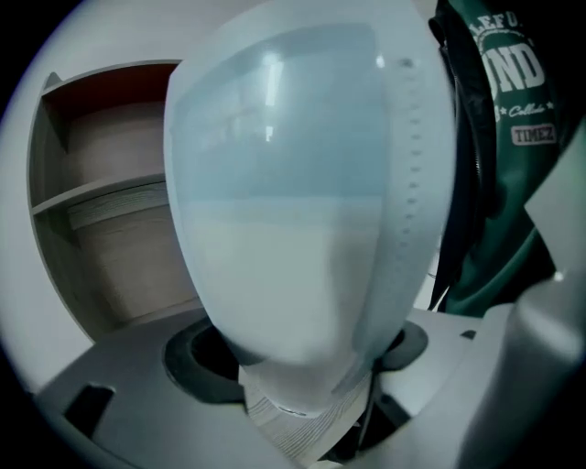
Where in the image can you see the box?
(285,230)

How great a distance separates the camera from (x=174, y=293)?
30.3cm

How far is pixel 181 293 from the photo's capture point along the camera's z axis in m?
0.318

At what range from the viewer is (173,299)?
0.302 meters

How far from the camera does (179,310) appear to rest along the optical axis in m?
0.292
